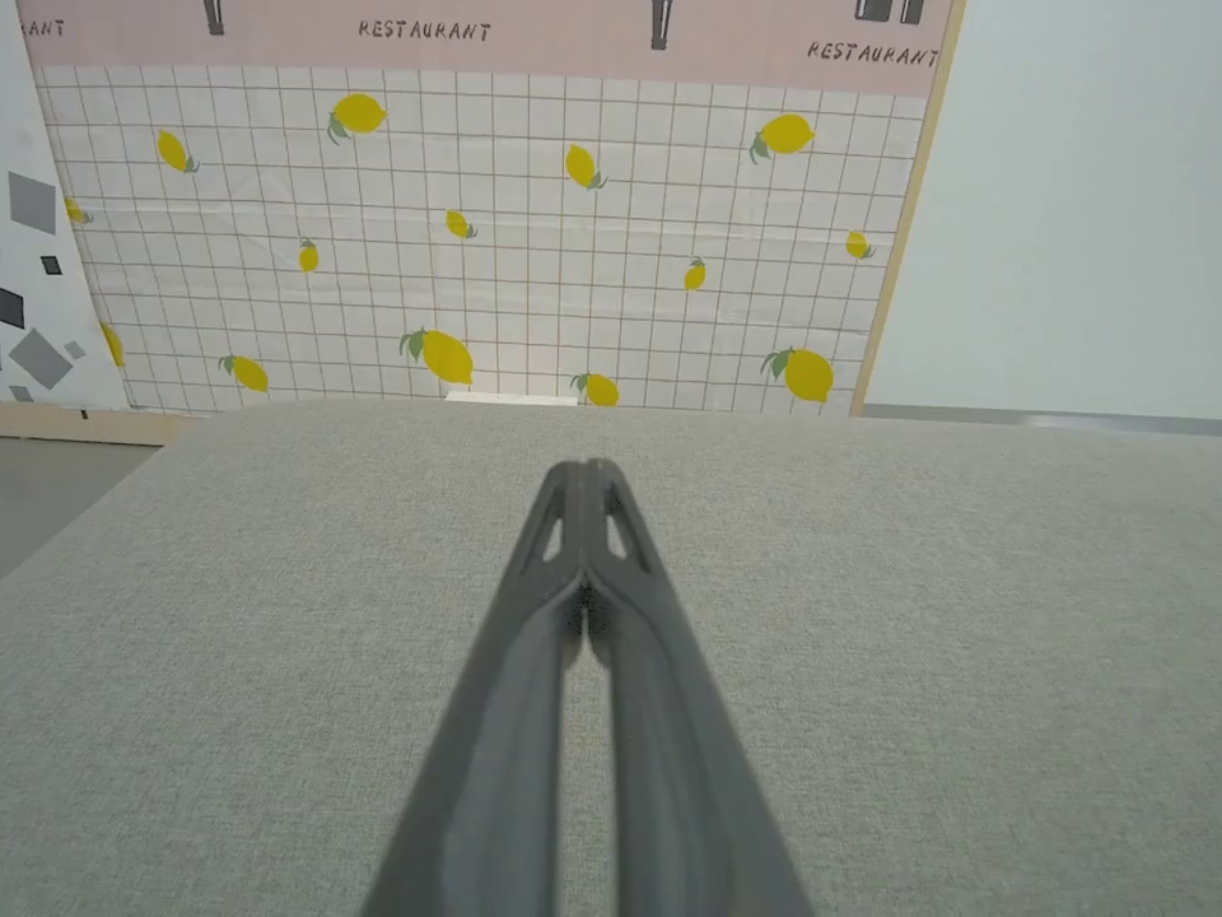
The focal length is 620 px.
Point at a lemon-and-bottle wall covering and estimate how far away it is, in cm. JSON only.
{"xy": [514, 195], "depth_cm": 89.4}
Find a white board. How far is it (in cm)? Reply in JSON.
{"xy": [1137, 278], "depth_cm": 108.7}
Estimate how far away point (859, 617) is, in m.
0.287
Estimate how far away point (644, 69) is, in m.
0.814
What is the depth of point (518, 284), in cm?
95.6
